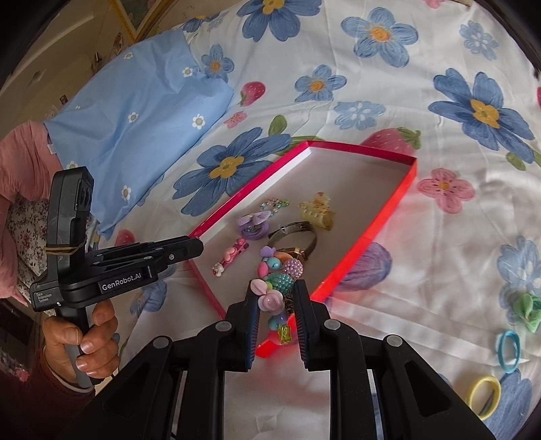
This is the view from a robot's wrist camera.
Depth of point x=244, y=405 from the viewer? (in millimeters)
122 millimeters.
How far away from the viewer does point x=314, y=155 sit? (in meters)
0.354 meters.
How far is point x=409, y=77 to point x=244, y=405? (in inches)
24.5 inches.
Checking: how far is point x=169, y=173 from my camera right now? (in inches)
21.2 inches.
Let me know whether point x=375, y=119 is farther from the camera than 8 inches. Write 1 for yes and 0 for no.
1
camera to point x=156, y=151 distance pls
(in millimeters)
526 millimeters.
